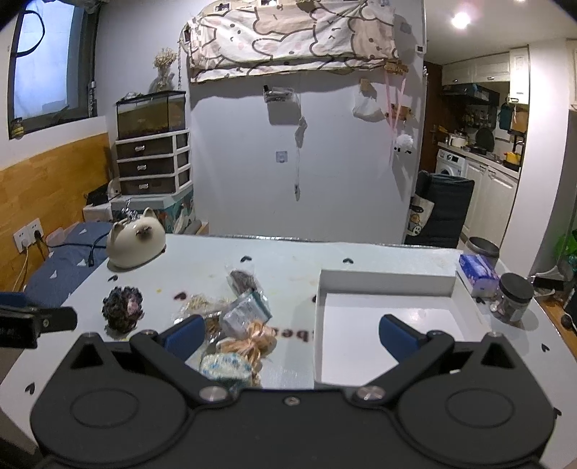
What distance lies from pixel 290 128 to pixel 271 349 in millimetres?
1059

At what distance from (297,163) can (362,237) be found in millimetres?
526

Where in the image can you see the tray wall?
(317, 325)

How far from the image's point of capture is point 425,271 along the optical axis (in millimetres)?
642

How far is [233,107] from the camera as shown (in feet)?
3.74

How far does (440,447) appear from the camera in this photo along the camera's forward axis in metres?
0.04

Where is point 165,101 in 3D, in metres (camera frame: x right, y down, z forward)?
(-0.572, -0.660, 0.956)

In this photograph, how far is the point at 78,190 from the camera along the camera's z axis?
1.03 meters

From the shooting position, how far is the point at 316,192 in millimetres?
1329

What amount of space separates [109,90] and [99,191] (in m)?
0.61

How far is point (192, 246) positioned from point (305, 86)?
889 mm

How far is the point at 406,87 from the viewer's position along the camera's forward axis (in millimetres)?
1010

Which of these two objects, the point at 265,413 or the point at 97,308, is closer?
the point at 265,413

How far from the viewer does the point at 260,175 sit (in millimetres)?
1310

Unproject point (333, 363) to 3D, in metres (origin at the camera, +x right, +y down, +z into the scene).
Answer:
(0.063, 0.182, 0.403)

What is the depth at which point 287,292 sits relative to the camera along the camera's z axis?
57.0 cm

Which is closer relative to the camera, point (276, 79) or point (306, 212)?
point (276, 79)

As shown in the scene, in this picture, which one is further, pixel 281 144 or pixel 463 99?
pixel 463 99
